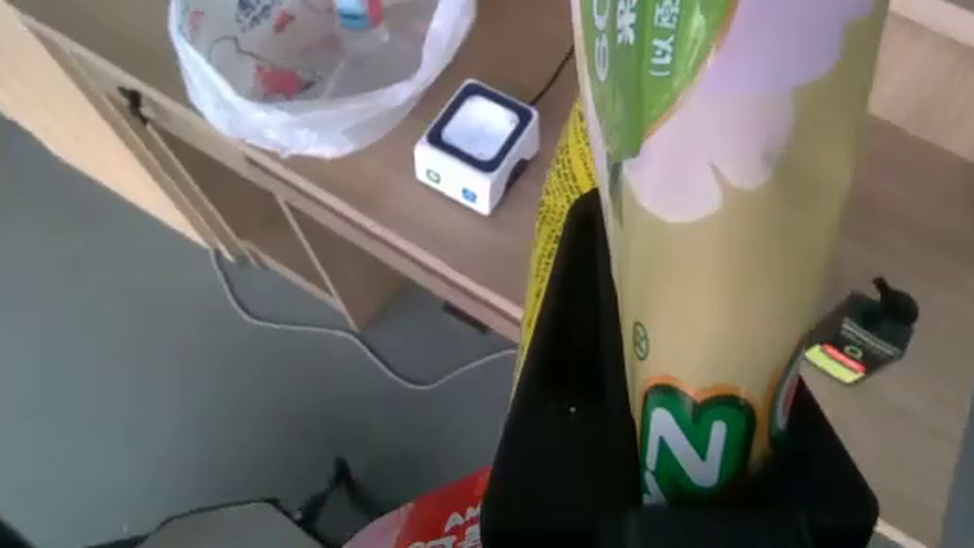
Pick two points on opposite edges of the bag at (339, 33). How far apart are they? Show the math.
Actual span ≈ 27.3 cm
Opposite edges: (171, 33), (466, 33)
Span in the image = 466 - 171 = 295 px
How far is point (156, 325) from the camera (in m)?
1.247
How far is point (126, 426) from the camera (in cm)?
116.3
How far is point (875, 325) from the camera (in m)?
0.510
